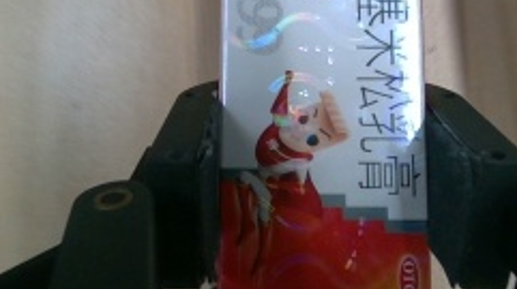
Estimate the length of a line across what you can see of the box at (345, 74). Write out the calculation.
True size ≈ 3.9 cm
Edge pixels: (224, 74), (421, 74)
Size in the image = 421 - 224 = 197 px
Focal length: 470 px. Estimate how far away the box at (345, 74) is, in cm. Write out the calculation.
Depth = focal length * true size / size in the image = 470 * 3.9 / 197 = 9.3 cm
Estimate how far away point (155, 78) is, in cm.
13.7
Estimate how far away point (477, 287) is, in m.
0.08
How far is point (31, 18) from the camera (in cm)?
14.1
